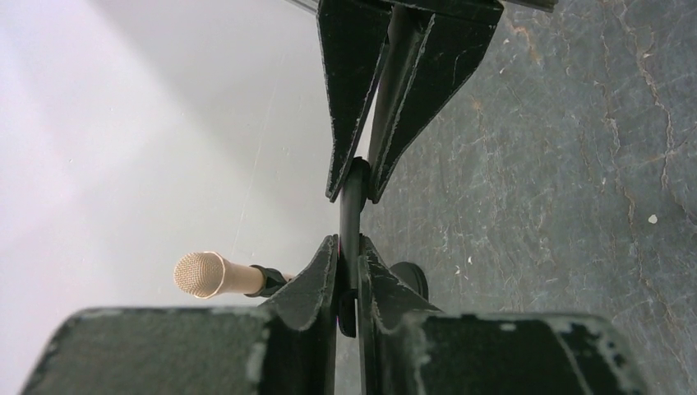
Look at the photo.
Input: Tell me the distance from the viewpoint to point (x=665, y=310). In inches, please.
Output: Around 10.5 inches
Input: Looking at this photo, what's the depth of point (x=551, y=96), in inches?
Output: Around 16.2 inches
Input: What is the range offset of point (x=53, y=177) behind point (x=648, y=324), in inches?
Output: Around 12.2 inches
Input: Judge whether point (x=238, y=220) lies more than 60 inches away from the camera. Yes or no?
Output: No
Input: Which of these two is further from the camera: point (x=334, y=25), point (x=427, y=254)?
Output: Point (x=427, y=254)
